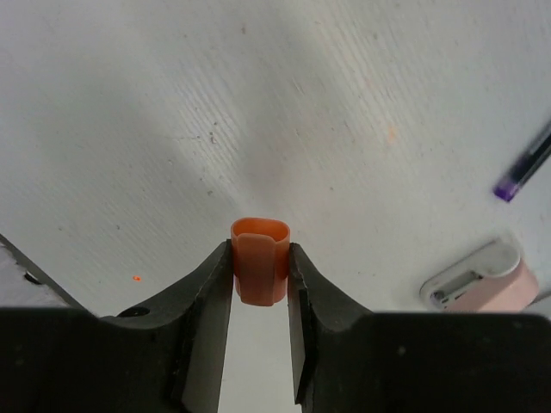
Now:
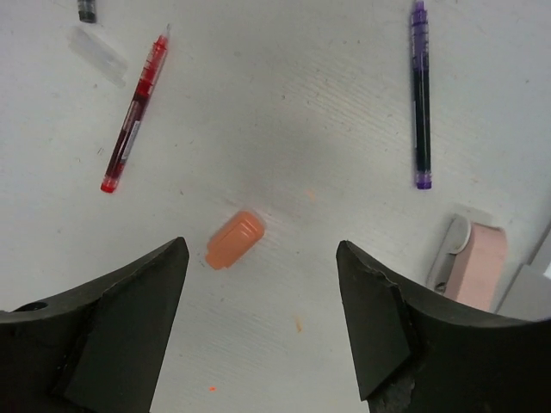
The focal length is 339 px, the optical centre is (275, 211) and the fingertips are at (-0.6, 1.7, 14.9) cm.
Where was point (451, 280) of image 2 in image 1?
[464, 299]
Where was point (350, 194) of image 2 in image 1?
[429, 160]
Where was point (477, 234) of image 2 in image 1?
[522, 272]
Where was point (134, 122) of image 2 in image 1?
out of view
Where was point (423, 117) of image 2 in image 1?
out of view
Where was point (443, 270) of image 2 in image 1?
[453, 282]
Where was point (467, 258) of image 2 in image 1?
[500, 289]
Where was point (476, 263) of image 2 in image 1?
[506, 299]
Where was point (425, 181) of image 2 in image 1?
[510, 193]
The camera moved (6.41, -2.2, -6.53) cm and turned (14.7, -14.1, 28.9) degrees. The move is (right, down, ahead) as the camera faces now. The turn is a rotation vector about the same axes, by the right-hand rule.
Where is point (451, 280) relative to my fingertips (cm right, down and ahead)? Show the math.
Match in image 1: (464, 299)
Lens distortion: small
Without the rotation = (464, 299) rotated by (-14.7, 14.1, -28.9) degrees = (664, 264)
Disparity in x = 664 - 451 = 213 px
Pixels from centre = 664 - 275 = 389 px
Depth = (focal length × move right - pixels from centre × move ahead) / disparity = (339 × 6.41 - 389 × (-6.53)) / 213 = (2172.99 - (-2540.17)) / 213 = 4713.16 / 213 = 22.1 cm
Right of the camera ≈ 11.6 cm
Down from the camera ≈ 4.6 cm
Offset = (right, down, depth) - fingertips = (11.6, 4.6, 22.1) - (-0.6, 1.7, 14.9) = (12.2, 2.9, 7.2) cm
Would closing now pinch that exact spot? no
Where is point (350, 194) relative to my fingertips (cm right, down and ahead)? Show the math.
Match in image 1: (429, 160)
Lens distortion: small
Without the rotation = (429, 160) rotated by (-14.7, 14.1, -28.9) degrees = (504, 145)
Disparity in x = 504 - 350 = 154 px
Pixels from centre = 504 - 275 = 229 px
Depth = (focal length × move right - pixels from centre × move ahead) / disparity = (339 × 6.41 - 229 × (-6.53)) / 154 = (2172.99 - (-1495.37)) / 154 = 3668.36 / 154 = 23.8 cm
Right of the camera = (x - centre x) × depth / focal length = (350 - 275) × 23.8 / 339 = 5.3 cm
Down from the camera = (y - centre y) × depth / focal length = (194 - 211) × 23.8 / 339 = -1.2 cm
Offset = (right, down, depth) - fingertips = (5.3, -1.2, 23.8) - (-0.6, 1.7, 14.9) = (5.9, -2.9, 8.9) cm
Would closing now pinch that exact spot? no
